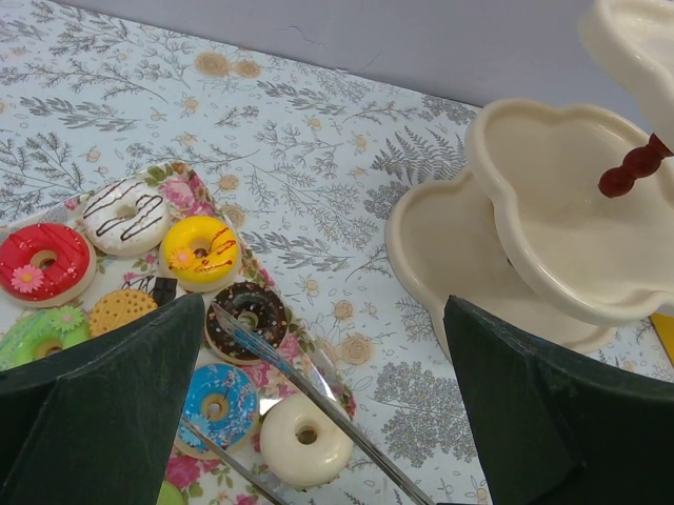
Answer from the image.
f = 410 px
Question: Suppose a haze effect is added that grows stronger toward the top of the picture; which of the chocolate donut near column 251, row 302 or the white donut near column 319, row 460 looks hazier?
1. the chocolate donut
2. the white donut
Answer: 1.

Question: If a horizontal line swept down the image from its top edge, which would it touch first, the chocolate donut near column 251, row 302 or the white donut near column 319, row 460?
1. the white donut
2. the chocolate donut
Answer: 2.

